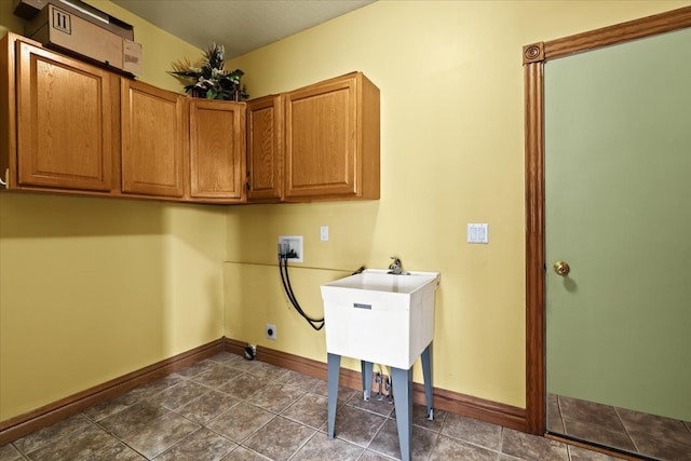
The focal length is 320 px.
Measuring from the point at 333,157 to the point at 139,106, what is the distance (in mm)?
1256

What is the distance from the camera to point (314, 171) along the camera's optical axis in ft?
6.65

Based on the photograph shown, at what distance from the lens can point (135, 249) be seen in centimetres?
234

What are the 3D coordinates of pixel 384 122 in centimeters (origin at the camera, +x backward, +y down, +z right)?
(-215, -73, 26)

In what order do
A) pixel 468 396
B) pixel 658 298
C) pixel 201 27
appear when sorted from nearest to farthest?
1. pixel 658 298
2. pixel 468 396
3. pixel 201 27

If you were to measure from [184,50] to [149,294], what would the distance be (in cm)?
199

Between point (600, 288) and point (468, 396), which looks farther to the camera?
point (468, 396)

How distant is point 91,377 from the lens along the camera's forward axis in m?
2.08

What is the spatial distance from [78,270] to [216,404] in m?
1.23

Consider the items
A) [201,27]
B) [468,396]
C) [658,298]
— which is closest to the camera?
[658,298]

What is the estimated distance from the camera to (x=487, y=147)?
1.84 meters

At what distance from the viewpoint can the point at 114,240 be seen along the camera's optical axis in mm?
2221

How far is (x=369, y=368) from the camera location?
214cm

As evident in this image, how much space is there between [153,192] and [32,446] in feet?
4.90

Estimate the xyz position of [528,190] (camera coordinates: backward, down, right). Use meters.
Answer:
(-1.72, -0.22, 0.99)

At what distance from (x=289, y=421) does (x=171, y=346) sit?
4.19ft

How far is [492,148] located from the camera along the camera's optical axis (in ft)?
6.01

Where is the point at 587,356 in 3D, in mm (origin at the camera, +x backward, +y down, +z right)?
(-1655, 654, 1254)

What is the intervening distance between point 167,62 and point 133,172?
3.66ft

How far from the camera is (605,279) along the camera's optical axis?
1604 millimetres

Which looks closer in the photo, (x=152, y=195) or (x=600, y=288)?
(x=600, y=288)

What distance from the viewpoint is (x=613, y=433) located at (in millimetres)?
1605

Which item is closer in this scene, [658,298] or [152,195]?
[658,298]
